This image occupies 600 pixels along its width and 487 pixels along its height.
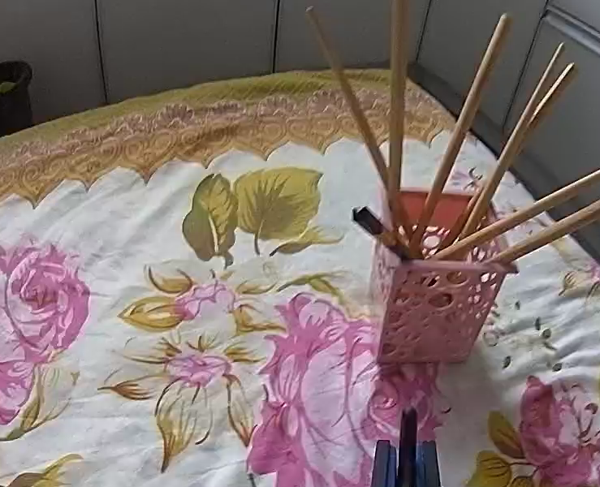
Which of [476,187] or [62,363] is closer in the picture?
[62,363]

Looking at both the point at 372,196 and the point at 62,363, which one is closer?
the point at 62,363

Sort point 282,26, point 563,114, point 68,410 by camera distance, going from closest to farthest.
point 68,410
point 563,114
point 282,26

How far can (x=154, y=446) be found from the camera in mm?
288

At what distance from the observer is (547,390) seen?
1.042 ft

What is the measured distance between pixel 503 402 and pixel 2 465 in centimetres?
35.1

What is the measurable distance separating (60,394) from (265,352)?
0.498ft

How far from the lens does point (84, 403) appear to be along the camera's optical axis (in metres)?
0.31

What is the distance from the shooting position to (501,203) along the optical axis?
1.570 feet

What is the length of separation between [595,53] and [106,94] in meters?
1.00

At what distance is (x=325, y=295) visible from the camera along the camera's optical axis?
382mm

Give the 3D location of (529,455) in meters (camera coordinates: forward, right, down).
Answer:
(0.281, 0.148, 0.137)

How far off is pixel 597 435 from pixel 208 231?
34.9 centimetres

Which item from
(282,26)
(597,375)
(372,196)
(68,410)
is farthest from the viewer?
(282,26)

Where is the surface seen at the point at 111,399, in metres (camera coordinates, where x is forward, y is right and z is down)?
(0.311, -0.131, 0.098)

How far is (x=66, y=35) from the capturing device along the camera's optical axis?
35.92 inches

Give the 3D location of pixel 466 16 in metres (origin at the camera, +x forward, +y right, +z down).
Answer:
(1.068, 0.361, -0.558)

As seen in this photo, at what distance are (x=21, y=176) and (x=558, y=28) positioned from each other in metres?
0.92

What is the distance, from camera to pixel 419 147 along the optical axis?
54.2 cm

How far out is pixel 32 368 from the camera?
1.067ft

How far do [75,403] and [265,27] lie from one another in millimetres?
994

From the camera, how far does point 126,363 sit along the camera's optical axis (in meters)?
0.33

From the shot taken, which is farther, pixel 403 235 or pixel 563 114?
pixel 563 114
